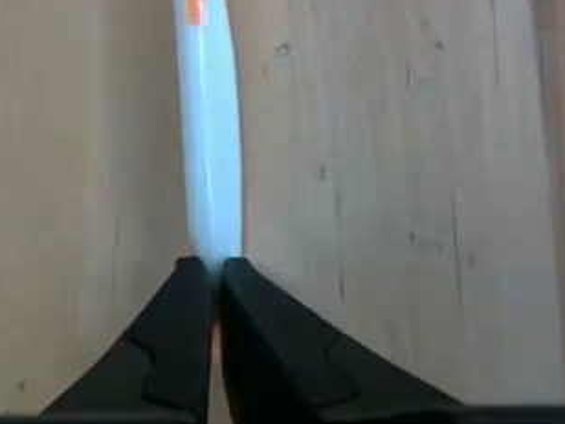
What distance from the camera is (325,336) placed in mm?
79

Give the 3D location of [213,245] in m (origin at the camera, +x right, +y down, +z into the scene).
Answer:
(-0.011, 0.005, 0.095)

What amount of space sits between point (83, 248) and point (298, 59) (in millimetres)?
50

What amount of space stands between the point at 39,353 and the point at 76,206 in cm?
2.7

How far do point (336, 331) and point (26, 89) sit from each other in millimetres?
71

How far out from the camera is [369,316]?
0.10 metres

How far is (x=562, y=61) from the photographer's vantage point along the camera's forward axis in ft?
0.34

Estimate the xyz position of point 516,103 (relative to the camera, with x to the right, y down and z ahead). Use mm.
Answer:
(36, -17, 102)

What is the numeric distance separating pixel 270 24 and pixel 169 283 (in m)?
0.05

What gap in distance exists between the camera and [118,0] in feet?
0.34

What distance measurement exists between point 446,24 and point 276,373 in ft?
0.21

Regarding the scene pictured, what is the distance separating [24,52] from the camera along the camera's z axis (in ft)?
0.35

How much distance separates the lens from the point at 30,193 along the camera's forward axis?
4.08 inches

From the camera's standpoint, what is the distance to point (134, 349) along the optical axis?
7.1 cm

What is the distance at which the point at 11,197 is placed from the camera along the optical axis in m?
0.10

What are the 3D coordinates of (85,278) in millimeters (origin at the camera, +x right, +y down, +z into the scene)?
(-34, 12, 101)

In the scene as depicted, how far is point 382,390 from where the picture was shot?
6.7cm
